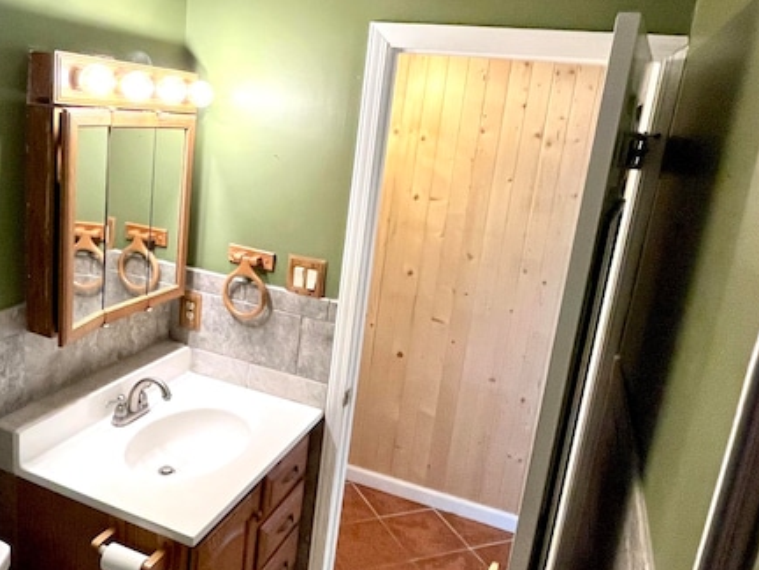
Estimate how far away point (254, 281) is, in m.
2.255
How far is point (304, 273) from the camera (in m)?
2.178
